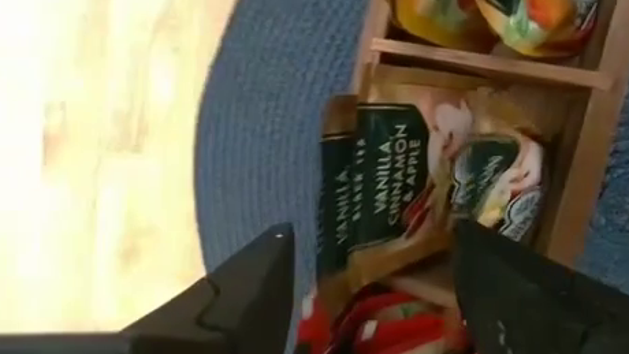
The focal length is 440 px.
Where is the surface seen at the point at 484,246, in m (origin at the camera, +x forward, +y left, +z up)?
(0.087, -0.033, -0.014)

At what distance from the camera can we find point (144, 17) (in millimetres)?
230

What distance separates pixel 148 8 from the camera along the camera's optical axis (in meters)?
0.229

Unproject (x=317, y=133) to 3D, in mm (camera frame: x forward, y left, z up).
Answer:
(198, -2, 20)

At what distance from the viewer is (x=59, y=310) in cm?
28.1

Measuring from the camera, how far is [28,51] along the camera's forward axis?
265 millimetres

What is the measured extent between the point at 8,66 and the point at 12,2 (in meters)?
0.039

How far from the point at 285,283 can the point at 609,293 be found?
0.187ft

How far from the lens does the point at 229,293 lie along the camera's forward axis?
7.0 cm

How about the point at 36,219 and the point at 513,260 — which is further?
the point at 36,219

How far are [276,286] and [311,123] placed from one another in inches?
4.81

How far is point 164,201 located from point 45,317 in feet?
0.412

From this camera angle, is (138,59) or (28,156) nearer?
(138,59)

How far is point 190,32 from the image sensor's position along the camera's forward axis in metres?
0.221

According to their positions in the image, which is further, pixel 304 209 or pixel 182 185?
pixel 182 185

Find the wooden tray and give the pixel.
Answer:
(598, 129)

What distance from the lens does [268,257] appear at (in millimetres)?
84

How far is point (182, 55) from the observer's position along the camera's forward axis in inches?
8.84
